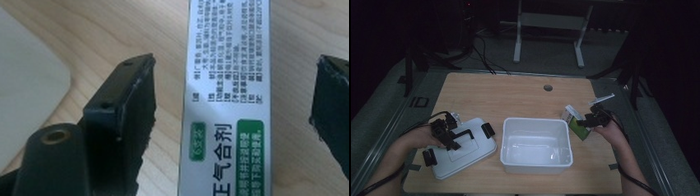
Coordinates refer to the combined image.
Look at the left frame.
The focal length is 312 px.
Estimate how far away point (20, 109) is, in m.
0.162
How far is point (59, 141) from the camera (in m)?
0.067
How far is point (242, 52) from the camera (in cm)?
8.1
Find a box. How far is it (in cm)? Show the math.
Location: (231, 36)
Edge pixels: (186, 64), (269, 64)
Size in pixels = 269 − 186 = 83 px
True size ≈ 2.1 cm
Distance = focal length × true size ÷ size in pixels = 312 × 2.1 ÷ 83 = 7.9 cm
